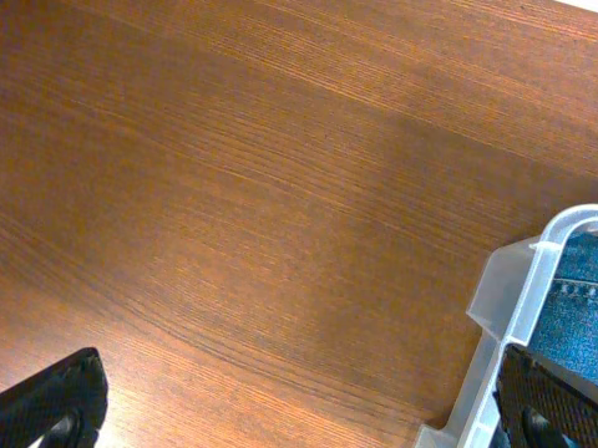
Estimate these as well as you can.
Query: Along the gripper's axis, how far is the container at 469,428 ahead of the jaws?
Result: ~8.0 cm.
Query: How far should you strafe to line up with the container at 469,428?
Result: Right by 9.1 cm.
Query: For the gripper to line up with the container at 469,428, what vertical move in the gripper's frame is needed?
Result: Down by 12.7 cm.
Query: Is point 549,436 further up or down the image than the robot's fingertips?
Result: Down.
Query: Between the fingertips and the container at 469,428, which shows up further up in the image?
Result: The fingertips.
